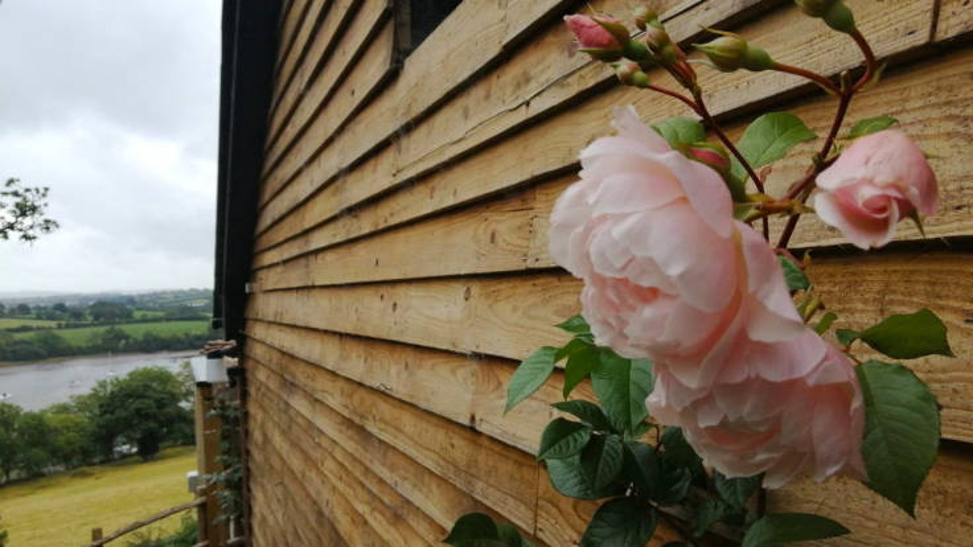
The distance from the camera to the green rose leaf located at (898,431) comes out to 0.250 meters.
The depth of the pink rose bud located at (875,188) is 0.229 meters.
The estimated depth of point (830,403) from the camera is 0.236 meters.
